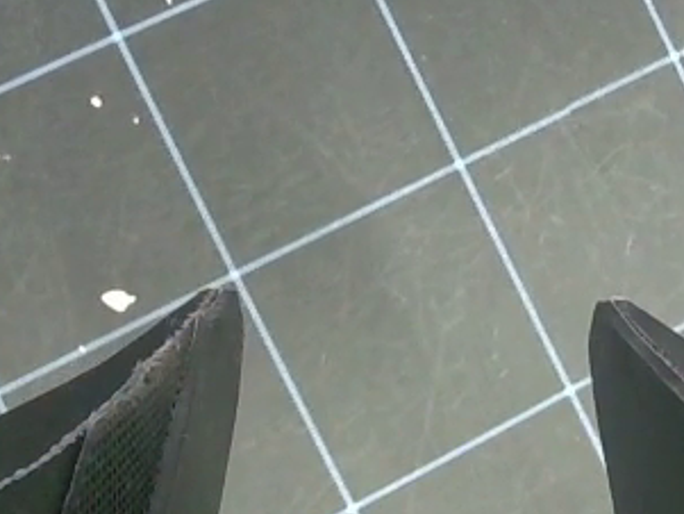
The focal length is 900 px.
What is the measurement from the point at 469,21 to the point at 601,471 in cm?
20.2

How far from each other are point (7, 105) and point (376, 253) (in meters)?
0.16

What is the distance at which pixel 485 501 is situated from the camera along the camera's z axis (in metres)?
0.38

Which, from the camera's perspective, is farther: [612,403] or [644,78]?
[644,78]

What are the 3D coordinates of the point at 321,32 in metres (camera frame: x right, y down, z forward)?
(-0.008, -0.094, 0.373)

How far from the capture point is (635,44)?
0.38 meters

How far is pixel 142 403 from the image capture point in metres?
0.10

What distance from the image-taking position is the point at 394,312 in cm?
37.7

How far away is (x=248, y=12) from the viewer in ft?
1.22

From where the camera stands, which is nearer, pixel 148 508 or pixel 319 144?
pixel 148 508

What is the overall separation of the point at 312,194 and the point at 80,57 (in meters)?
0.11

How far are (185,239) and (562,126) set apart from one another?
0.545ft

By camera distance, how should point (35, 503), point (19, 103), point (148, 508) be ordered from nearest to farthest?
point (35, 503) → point (148, 508) → point (19, 103)

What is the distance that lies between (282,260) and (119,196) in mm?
71

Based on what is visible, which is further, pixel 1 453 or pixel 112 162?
pixel 112 162

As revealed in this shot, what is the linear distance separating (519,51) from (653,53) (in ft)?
0.20

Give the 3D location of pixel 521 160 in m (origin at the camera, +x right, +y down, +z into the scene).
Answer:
(0.077, -0.042, 0.378)

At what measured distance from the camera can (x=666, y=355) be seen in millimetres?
109

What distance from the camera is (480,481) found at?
38.0cm

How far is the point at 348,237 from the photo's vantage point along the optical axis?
0.38 m

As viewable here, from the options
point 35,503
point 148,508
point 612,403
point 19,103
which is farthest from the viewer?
point 19,103

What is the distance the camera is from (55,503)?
0.259ft

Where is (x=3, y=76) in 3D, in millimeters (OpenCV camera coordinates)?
(-135, -73, 368)
